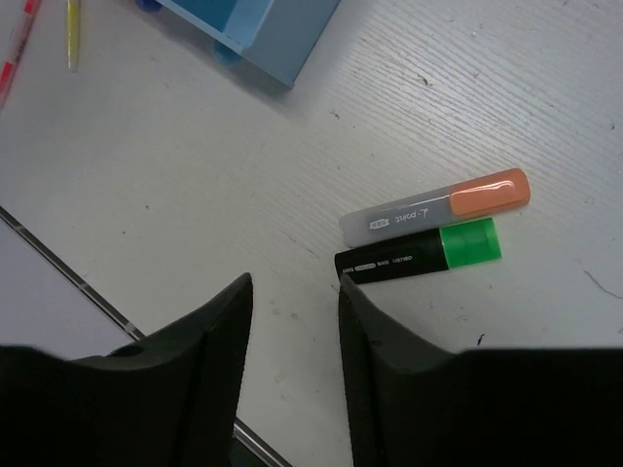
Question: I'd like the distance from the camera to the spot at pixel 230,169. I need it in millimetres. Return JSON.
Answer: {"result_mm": 296}

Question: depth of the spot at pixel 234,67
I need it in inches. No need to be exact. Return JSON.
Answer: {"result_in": 11}

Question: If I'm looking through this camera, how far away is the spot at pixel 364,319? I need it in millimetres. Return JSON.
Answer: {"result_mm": 98}

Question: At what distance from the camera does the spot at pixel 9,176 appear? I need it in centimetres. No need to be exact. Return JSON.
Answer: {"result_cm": 37}

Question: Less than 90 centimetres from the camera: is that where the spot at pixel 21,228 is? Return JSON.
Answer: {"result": true}

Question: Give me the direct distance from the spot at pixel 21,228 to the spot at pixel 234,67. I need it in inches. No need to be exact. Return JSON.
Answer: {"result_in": 11}

